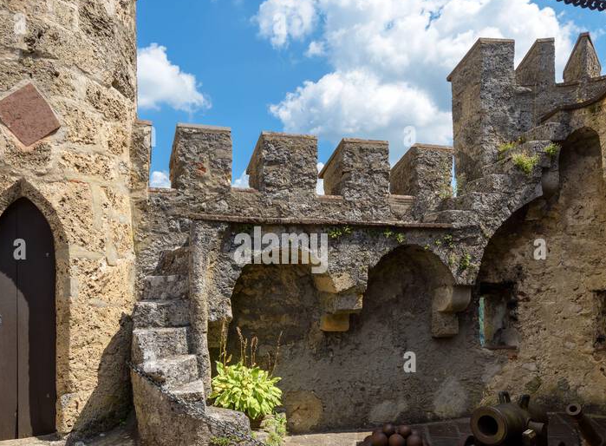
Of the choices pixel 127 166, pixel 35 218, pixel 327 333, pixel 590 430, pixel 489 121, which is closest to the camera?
pixel 590 430

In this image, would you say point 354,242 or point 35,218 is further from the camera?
point 354,242

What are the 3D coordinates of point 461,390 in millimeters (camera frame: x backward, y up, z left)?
(-6508, -2283, -2129)

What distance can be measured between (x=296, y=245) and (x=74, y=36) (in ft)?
9.75

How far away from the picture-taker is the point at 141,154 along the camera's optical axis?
5443 mm

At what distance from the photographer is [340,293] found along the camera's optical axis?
5861 millimetres

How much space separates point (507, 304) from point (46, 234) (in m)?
6.17

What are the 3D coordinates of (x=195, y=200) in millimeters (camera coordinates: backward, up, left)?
(-5674, 221, 1237)

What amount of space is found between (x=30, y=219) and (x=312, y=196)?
3.07m

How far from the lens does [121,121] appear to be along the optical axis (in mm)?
5124

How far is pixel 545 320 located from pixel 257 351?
13.2ft

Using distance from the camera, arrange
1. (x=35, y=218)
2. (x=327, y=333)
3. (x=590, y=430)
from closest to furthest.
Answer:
1. (x=590, y=430)
2. (x=35, y=218)
3. (x=327, y=333)

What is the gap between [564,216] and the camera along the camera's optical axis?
273 inches

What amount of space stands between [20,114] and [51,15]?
95 centimetres

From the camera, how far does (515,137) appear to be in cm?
811

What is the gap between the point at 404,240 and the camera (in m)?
6.09

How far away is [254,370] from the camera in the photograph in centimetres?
514

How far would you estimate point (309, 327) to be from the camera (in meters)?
6.14

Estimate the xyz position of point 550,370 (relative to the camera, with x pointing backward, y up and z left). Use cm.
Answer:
(-673, -205, -338)

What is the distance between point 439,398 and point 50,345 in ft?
15.8

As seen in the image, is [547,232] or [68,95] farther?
[547,232]

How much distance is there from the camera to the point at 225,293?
17.5ft

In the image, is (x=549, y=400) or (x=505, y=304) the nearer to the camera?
(x=549, y=400)
